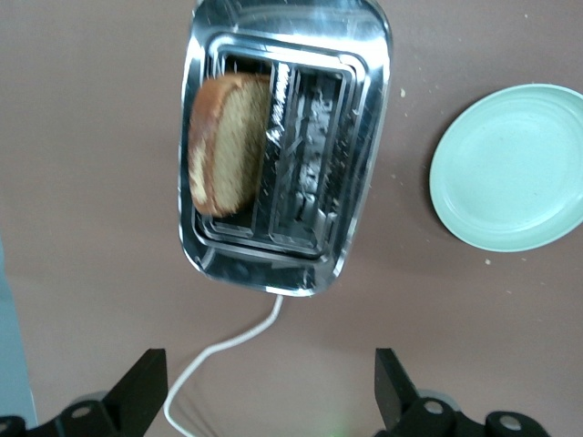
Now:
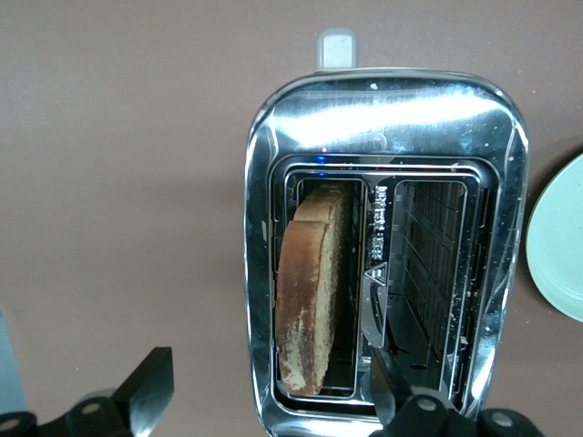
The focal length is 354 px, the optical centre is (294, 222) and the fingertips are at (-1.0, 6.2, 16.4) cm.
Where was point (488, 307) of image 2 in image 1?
[353, 174]
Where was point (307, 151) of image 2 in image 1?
[232, 30]
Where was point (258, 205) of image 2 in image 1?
[195, 72]
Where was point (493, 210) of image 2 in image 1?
[360, 97]
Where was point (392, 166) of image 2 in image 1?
[293, 51]
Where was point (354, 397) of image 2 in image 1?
[255, 237]
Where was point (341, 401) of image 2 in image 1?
[244, 240]
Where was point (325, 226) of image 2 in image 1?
[235, 85]
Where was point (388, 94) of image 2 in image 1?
out of view
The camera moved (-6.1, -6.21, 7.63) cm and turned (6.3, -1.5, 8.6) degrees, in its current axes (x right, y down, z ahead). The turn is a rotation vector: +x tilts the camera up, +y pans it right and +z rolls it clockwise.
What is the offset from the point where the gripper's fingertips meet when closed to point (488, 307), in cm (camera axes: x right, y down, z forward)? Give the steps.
Same point in image 1: (353, 174)
Lens distortion: small
Corrected for the turn = (353, 174) rotated by (-6.3, 1.5, -8.6) degrees = (357, 204)
Shift in x = 357 − 488 = -131 px
Pixels from centre = 357 − 294 = 63 px
Depth = (focal length × move right − pixels from centre × move ahead) ÷ shift = (354 × (-6.1) − 63 × 7.63) ÷ (-131) = (-2159.4 − 480.69) ÷ (-131) = -2640.09 ÷ (-131) = 20.2 cm
Right of the camera = (x − centre x) × depth ÷ focal length = (488 − 294) × 20.2 ÷ 354 = 11.1 cm
Down from the camera = (y − centre y) × depth ÷ focal length = (307 − 222) × 20.2 ÷ 354 = 4.9 cm
From the fingertips = (right, down, depth) − fingertips = (11.1, 4.9, 20.2) − (-1.0, 6.2, 16.4) = (12.1, -1.3, 3.8) cm
If I closed now, would that point be between the fingertips? no
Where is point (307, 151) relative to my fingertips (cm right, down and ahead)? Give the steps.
Same point in image 1: (232, 30)
Lens distortion: small
Corrected for the turn = (232, 30) rotated by (-6.3, 1.5, -8.6) degrees = (221, 88)
Shift in x = 221 − 307 = -86 px
Pixels from centre = 221 − 294 = -73 px
Depth = (focal length × move right − pixels from centre × move ahead) ÷ shift = (354 × (-6.1) − (-73) × 7.63) ÷ (-86) = (-2159.4 − (-556.99)) ÷ (-86) = -1602.41 ÷ (-86) = 18.6 cm
Right of the camera = (x − centre x) × depth ÷ focal length = (307 − 294) × 18.6 ÷ 354 = 0.7 cm
Down from the camera = (y − centre y) × depth ÷ focal length = (151 − 222) × 18.6 ÷ 354 = -3.7 cm
From the fingertips = (right, down, depth) − fingertips = (0.7, -3.7, 18.6) − (-1.0, 6.2, 16.4) = (1.7, -9.9, 2.2) cm
If I closed now, would that point be between the fingertips? no
